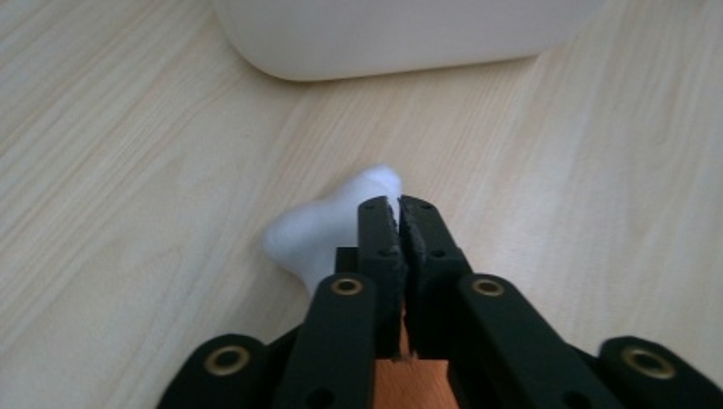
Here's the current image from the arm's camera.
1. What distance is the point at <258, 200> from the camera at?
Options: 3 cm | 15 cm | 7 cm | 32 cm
15 cm
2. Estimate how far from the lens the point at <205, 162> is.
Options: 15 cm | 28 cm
15 cm
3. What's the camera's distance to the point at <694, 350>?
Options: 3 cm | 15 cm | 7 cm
15 cm
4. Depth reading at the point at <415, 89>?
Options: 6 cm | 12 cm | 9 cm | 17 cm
17 cm
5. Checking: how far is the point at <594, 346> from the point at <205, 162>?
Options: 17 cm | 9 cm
17 cm
